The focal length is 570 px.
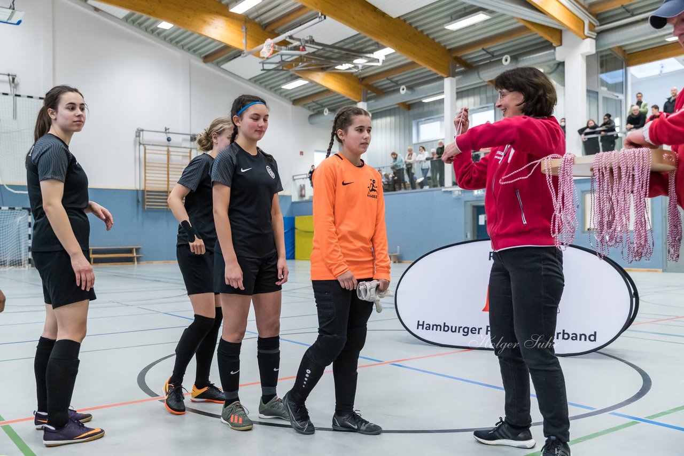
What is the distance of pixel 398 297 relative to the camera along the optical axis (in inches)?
194

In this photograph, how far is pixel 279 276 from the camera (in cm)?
293

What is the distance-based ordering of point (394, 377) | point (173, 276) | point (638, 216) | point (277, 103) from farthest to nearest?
point (277, 103)
point (173, 276)
point (394, 377)
point (638, 216)

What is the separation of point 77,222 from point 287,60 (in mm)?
15767

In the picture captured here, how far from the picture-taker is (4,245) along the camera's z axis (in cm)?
1672

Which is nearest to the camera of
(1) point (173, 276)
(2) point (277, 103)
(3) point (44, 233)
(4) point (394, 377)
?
(3) point (44, 233)

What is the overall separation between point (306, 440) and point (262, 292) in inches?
29.7

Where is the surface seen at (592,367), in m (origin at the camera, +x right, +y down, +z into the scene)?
(1.79, 1.00, 4.04)

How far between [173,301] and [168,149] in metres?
13.5

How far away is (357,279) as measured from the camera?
8.92ft

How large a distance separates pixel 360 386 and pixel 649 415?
5.28 ft

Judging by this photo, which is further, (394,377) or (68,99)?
(394,377)

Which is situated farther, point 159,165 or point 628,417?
point 159,165

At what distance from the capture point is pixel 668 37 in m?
15.8

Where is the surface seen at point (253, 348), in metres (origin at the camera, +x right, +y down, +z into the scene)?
(-0.75, 1.02, 4.77)

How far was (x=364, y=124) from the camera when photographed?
2824 mm

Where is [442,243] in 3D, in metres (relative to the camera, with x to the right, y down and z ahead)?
(3.26, 0.50, 18.41)

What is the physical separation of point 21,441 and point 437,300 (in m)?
3.18

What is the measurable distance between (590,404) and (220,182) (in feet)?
7.66

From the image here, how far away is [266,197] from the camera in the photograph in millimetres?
2938

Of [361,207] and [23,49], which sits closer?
[361,207]

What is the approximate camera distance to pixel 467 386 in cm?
353

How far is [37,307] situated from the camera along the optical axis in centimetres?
761
